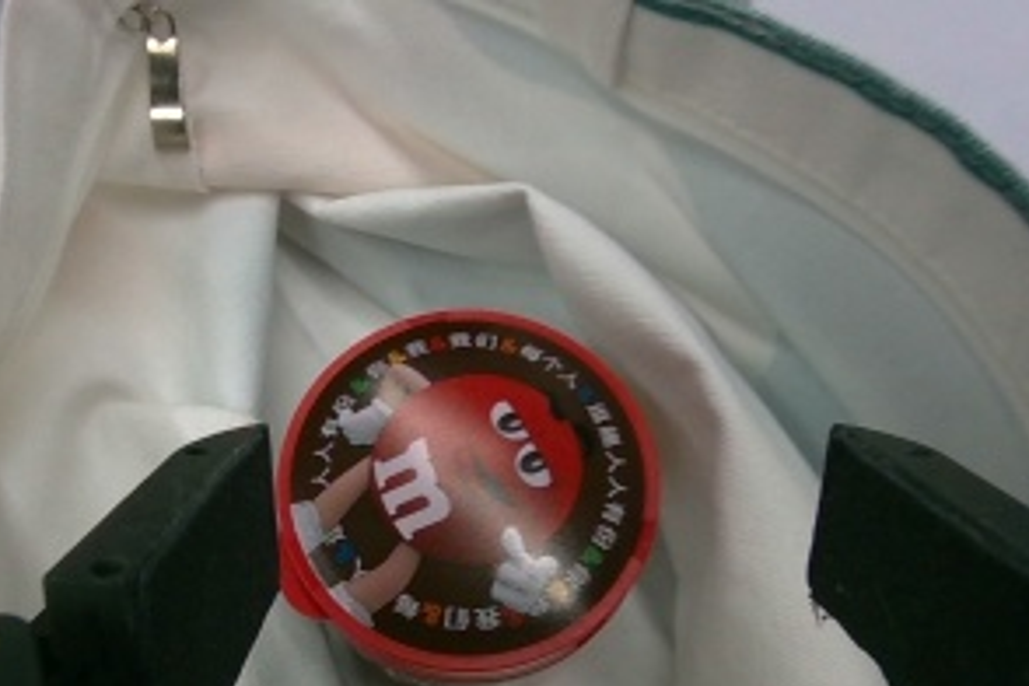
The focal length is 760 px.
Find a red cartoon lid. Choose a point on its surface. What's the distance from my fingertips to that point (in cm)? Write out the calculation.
Where the fingertips would meet: pixel (541, 477), depth ≈ 11.2 cm
Red cartoon lid: pixel (470, 467), depth ≈ 12.4 cm
Ahead = object depth − fingertip depth = 12.4 − 11.2 = 1.2 cm
Right of the fingertips ≈ -1.1 cm
Down from the fingertips ≈ -0.1 cm
Distance = √(ahead² + right² + down²) = √(1.2² + (-1.1)² + (-0.1)²) = 1.6 cm
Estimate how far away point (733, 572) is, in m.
0.132
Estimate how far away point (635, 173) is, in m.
0.179
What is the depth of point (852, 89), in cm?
12.0
